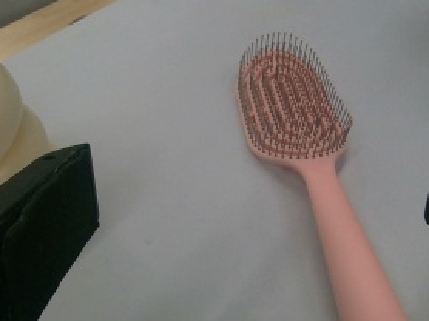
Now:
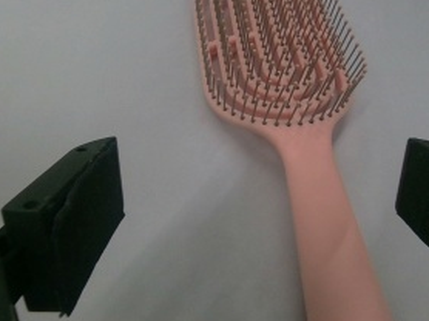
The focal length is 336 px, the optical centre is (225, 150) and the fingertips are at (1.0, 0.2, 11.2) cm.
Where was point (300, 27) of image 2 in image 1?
[308, 100]
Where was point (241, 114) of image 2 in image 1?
[275, 154]
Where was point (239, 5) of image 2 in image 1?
[268, 89]
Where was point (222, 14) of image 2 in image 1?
[256, 95]
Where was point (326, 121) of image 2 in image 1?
[330, 155]
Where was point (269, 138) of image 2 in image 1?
[294, 167]
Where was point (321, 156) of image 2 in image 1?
[329, 175]
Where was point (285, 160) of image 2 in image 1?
[306, 180]
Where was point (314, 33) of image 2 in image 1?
[317, 104]
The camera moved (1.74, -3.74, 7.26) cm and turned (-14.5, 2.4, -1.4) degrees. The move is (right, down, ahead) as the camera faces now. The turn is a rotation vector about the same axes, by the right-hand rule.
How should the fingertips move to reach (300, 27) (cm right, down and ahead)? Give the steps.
In image 1: (308, 100)
Lens distortion: small, but the point shifts too little to triangulate reliably
Estimated depth ≈ 17.2 cm
Right of the camera = (x − centre x) × depth ÷ focal length = (300 − 225) × 17.2 ÷ 336 = 3.8 cm
Down from the camera = (y − centre y) × depth ÷ focal length = (27 − 150) × 17.2 ÷ 336 = -6.3 cm
Offset = (right, down, depth) − fingertips = (3.8, -6.3, 17.2) − (1.0, 0.2, 11.2) = (2.8, -6.5, 6.0) cm
Would closing now pinch that exact spot? no
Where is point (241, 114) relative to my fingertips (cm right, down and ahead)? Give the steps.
In image 1: (275, 154)
Lens distortion: small
With the camera's turn undone = (275, 154) rotated by (14.5, -2.4, 1.4) degrees = (263, 69)
Parallax in y = 69 − 114 = -45 px
Pixels from centre = 69 − 150 = -81 px
Depth = (focal length × move down − pixels from centre × move ahead) ÷ parallax = (336 × (-3.74) − (-81) × 7.26) ÷ (-45) = (-1256.64 − (-588.06)) ÷ (-45) = -668.58 ÷ (-45) = 14.9 cm
Right of the camera = (x − centre x) × depth ÷ focal length = (241 − 225) × 14.9 ÷ 336 = 0.7 cm
Down from the camera = (y − centre y) × depth ÷ focal length = (114 − 150) × 14.9 ÷ 336 = -1.6 cm
Offset = (right, down, depth) − fingertips = (0.7, -1.6, 14.9) − (1.0, 0.2, 11.2) = (-0.3, -1.8, 3.7) cm
Would closing now pinch that exact spot? no
